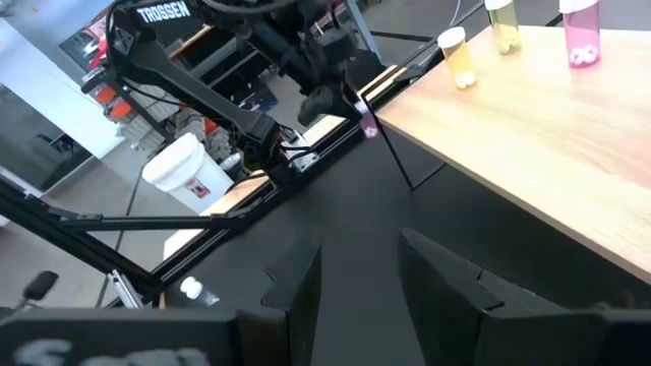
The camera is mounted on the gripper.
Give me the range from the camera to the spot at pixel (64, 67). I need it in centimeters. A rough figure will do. about 418 cm
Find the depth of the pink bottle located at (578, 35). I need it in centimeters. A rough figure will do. about 28 cm
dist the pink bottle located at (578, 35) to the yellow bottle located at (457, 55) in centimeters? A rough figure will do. about 10 cm
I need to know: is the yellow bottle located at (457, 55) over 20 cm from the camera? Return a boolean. true
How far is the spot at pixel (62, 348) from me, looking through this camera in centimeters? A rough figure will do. about 4 cm
